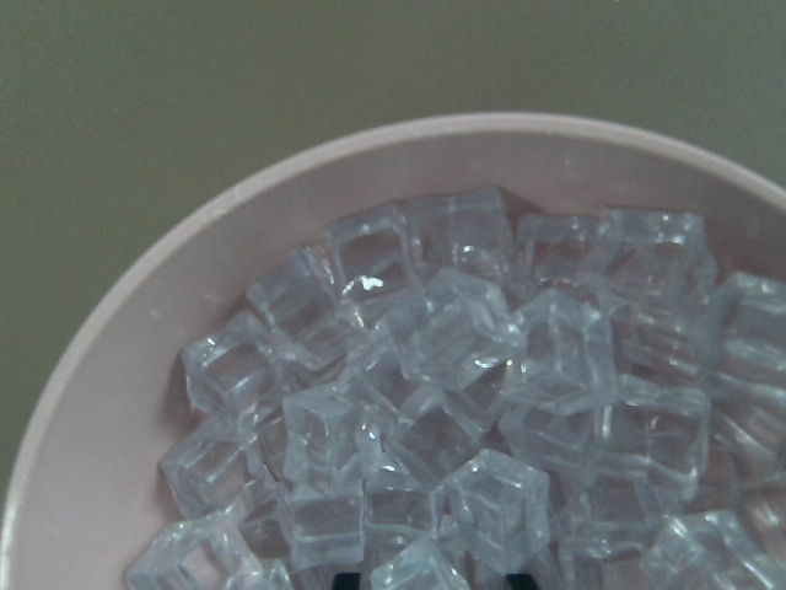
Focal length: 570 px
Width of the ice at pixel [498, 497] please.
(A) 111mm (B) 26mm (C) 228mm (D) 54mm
B
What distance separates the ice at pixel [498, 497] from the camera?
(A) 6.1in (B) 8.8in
A
